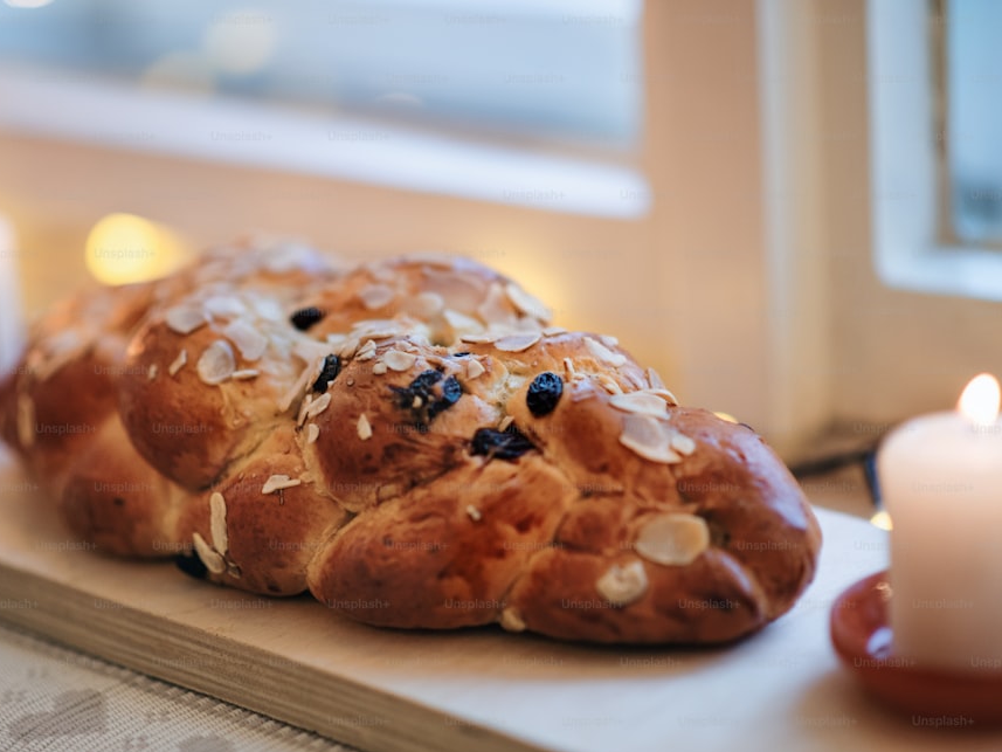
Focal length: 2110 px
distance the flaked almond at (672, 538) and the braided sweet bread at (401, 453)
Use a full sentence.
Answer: The flaked almond at (672, 538) and the braided sweet bread at (401, 453) are 8.3 cm apart.
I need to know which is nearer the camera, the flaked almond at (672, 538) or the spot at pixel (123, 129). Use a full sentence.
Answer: Looking at the flaked almond at (672, 538) and the spot at pixel (123, 129), what sits nearer the lens is the flaked almond at (672, 538).
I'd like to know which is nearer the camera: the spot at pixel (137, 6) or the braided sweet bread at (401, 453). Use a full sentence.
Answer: Depth-wise, of the spot at pixel (137, 6) and the braided sweet bread at (401, 453), the nearer is the braided sweet bread at (401, 453).
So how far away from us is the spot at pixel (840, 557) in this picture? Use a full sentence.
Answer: The depth of the spot at pixel (840, 557) is 65.0 cm.
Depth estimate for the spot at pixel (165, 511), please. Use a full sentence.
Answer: The spot at pixel (165, 511) sits 67.5 cm from the camera.
